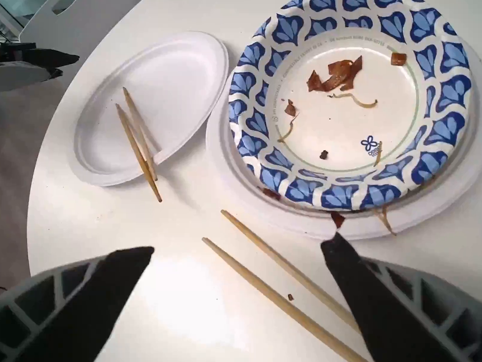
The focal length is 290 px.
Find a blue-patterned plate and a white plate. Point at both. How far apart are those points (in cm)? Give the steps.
Blue-patterned plate: at (325, 165), depth: about 24.1 cm
White plate: at (174, 81), depth: about 39.7 cm
Difference across the image: about 20.1 cm
Depth difference = 39.7 - 24.1 = 15.6 cm
Distance = sqrt(difference across the image^2 + depth difference^2) = sqrt(20.1^2 + 15.6^2) = 25.4 cm
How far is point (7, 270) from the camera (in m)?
1.53
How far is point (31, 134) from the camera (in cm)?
221.7
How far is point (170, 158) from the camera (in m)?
0.33
